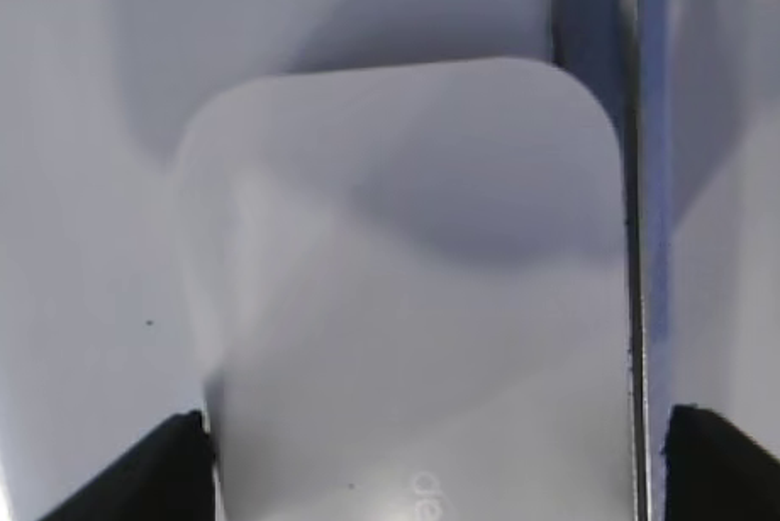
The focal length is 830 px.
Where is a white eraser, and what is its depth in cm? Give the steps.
Location: (416, 370)
Opposite edges: (207, 409), (627, 388)
Size in pixels = √((627 - 207)² + (409 - 388)²) = 421 px
Real size ≈ 6.3 cm
Depth = focal length × real size / size in pixels = 830 × 6.3 / 421 = 12.4 cm
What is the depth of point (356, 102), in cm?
11.6
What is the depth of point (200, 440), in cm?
11.3
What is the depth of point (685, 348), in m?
0.16
